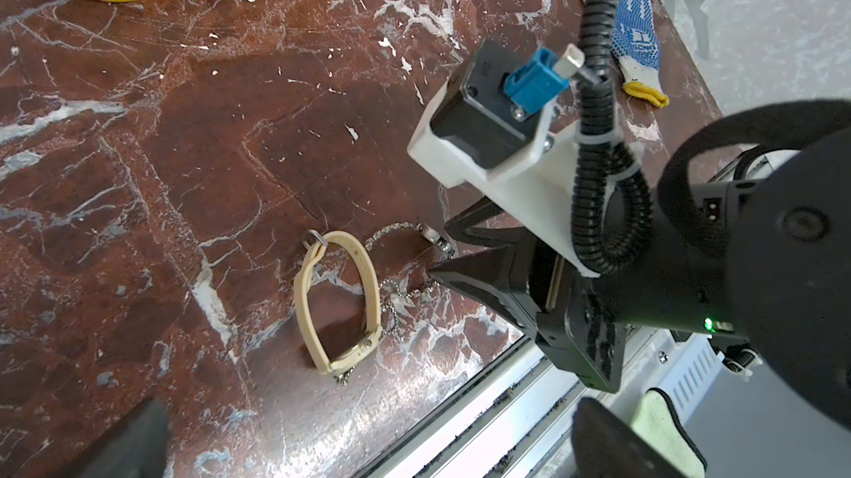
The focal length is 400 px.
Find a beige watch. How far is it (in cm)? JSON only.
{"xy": [337, 366], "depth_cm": 20.8}
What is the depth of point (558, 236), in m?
0.156
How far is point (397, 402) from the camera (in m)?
0.245
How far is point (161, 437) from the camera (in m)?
0.092
